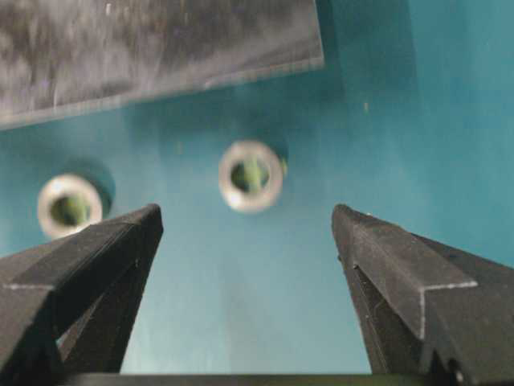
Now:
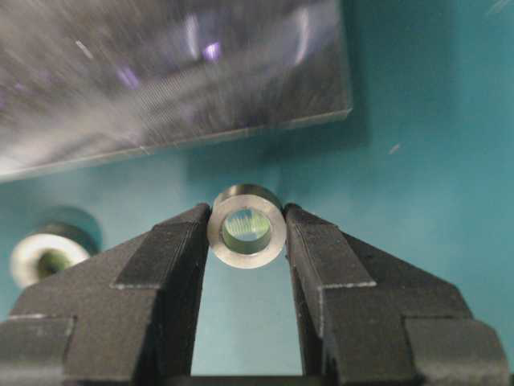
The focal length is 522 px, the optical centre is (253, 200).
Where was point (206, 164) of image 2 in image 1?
[207, 120]
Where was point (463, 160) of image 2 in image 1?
[431, 117]
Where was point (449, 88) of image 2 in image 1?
[415, 52]
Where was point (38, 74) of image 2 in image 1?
[69, 27]
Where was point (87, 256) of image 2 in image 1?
[101, 203]
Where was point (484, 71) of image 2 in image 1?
[444, 37]
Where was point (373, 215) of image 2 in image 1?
[355, 167]
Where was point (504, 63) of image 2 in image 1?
[461, 31]
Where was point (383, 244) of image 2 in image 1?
[364, 195]
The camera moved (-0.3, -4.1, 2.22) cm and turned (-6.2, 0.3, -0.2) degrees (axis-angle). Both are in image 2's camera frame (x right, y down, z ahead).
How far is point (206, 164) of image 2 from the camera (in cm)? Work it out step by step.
Same point in image 1: (207, 120)
Lens distortion: small
Corrected for the turn = (207, 120) rotated by (6.2, -0.3, 0.2) degrees = (204, 61)
Disparity in y = 61 - 164 = -103 px
Pixels from centre = 61 - 200 = -139 px
Depth = (focal length * move down - pixels from centre * move ahead) / disparity = (522 * (-4.1) - (-139) * 2.22) / (-103) = (-2140.2 - (-308.58)) / (-103) = -1831.62 / (-103) = 17.8 cm
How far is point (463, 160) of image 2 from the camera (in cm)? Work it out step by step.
Same point in image 1: (431, 117)
Lens distortion: small
Corrected for the turn = (431, 117) rotated by (6.2, -0.3, 0.2) degrees = (432, 59)
Disparity in y = 59 - 160 = -101 px
Pixels from centre = 59 - 200 = -141 px
Depth = (focal length * move down - pixels from centre * move ahead) / disparity = (522 * (-4.1) - (-141) * 2.22) / (-101) = (-2140.2 - (-313.02)) / (-101) = -1827.18 / (-101) = 18.1 cm
